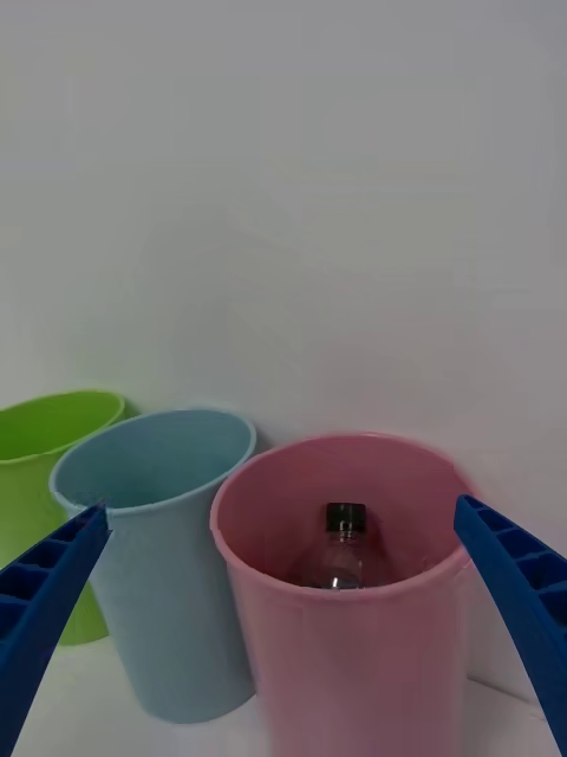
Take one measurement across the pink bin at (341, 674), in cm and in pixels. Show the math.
Physical size ≈ 13.2 cm
Edge pixels: (234, 594), (466, 594)
Size in pixels = 466 - 234 = 232 px
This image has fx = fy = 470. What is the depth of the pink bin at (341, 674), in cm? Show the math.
Distance = focal length · physical size / size in pixels = 470 · 13.2 / 232 = 26.7 cm
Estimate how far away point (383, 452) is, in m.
0.356
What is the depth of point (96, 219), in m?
0.440
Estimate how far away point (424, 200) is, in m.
0.287
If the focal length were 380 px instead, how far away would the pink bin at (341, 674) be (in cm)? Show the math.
Distance = focal length · physical size / size in pixels = 380 · 13.2 / 232 = 21.6 cm
